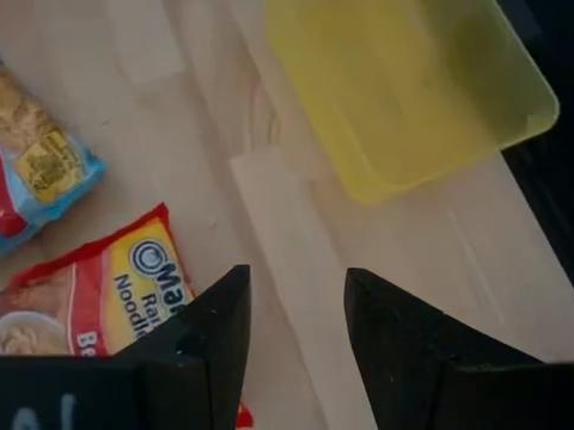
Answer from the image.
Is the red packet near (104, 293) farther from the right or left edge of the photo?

right

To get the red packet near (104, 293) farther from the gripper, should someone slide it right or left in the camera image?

left

